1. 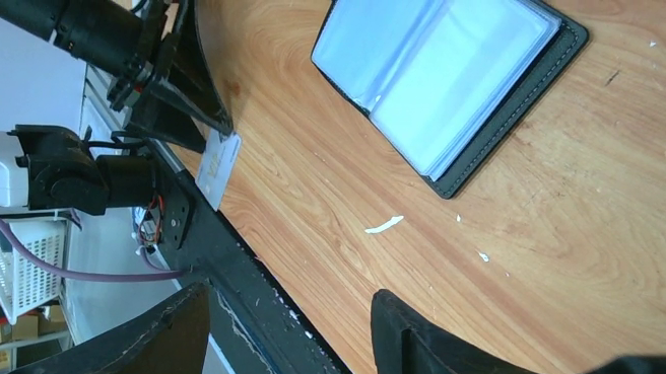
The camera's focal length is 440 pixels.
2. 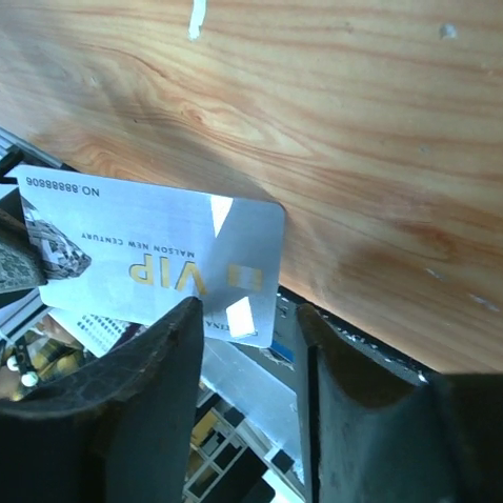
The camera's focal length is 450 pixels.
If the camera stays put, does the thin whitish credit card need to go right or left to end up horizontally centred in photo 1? right
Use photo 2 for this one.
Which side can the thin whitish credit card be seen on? left
